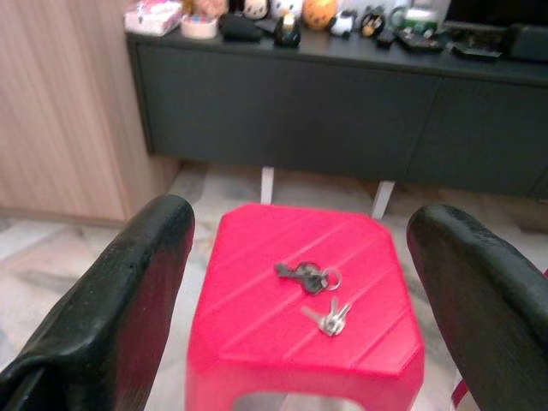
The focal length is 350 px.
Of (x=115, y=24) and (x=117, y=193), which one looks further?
(x=117, y=193)

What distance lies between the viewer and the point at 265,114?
96.1 cm

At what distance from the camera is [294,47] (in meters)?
0.890

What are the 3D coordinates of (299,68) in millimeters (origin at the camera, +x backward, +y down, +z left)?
(-881, -341, -63)

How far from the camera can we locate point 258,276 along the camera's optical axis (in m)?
0.453

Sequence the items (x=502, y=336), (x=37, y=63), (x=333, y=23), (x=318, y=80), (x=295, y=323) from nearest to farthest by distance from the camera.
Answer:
(x=502, y=336) < (x=295, y=323) < (x=37, y=63) < (x=318, y=80) < (x=333, y=23)

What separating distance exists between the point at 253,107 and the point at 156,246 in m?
0.918

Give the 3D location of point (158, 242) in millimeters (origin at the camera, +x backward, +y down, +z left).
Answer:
(-76, 9, 25)

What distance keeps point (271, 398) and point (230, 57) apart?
0.809 m

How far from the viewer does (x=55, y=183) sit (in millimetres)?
959

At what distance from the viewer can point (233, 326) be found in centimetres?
39.4

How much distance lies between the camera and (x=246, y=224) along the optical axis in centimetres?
53.1

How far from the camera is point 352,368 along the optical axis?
36.9 centimetres

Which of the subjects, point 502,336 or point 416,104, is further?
point 416,104

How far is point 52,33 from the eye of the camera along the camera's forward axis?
70.7cm

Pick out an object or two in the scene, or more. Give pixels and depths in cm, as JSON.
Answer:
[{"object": "keys", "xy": [313, 291], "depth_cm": 43.3}]

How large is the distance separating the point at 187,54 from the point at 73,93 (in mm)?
284

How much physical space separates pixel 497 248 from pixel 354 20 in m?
1.139
